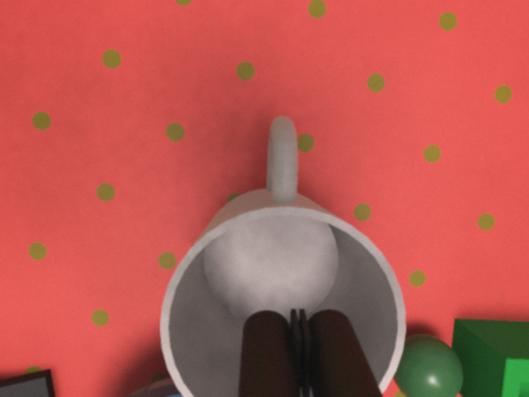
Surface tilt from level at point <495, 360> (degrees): 90
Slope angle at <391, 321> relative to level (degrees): 90
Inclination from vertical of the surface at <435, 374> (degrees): 67
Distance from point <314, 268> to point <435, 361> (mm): 83
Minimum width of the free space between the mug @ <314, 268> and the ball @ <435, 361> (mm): 47
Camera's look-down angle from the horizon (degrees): 85
